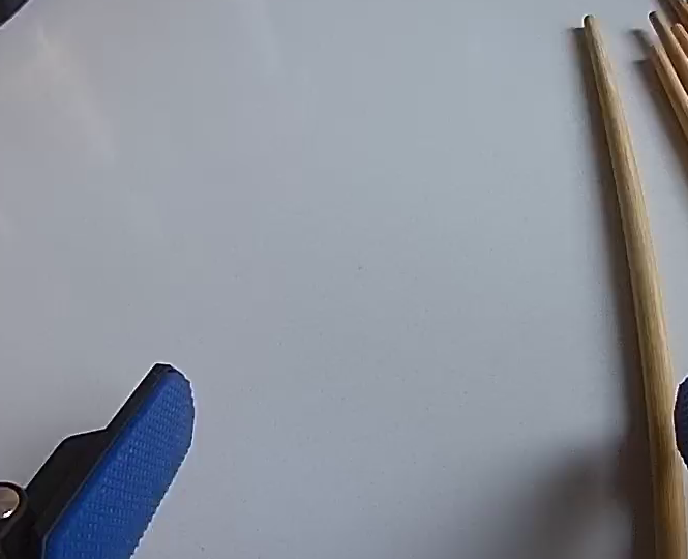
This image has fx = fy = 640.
Checking the point at (29, 425) against the point at (370, 540), the one with less depth is the point at (370, 540).
Along the camera's viewing axis, the point at (575, 316) is 5 in out.
The distance from the camera to the point at (60, 393) is 6 in.
